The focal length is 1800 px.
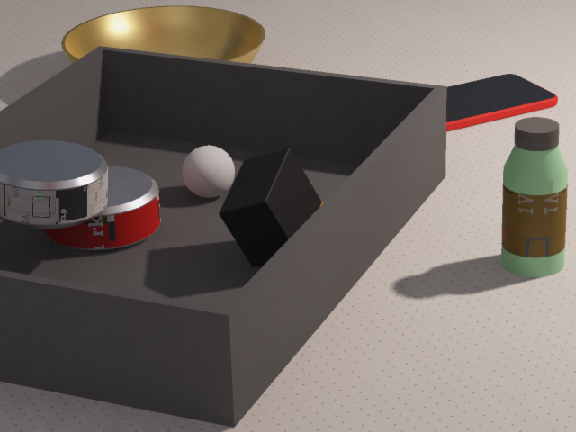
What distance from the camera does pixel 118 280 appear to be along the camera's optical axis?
4.096ft

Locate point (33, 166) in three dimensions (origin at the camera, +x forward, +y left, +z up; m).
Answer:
(1.248, 0.176, 0.035)

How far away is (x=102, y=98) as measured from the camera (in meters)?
1.485

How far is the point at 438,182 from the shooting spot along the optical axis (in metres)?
1.389

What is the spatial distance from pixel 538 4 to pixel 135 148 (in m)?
0.519

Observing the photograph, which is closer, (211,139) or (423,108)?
(423,108)

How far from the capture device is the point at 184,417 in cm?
108.3

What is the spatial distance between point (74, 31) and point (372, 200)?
1.540 ft

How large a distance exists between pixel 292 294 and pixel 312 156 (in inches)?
12.63

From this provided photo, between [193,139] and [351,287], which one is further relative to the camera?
[193,139]

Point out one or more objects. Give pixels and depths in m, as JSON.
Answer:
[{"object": "ball", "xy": [208, 171], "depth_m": 1.349}, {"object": "box", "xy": [268, 204], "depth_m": 1.216}]

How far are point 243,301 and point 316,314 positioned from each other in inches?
5.02

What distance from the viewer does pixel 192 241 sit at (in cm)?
130.3

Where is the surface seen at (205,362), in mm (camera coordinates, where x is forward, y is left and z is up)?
(1060, 48, -86)

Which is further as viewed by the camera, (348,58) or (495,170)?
(348,58)

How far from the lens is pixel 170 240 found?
1.305 m

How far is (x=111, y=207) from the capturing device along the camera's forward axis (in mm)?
1277

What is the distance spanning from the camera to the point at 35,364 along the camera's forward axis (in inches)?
43.82
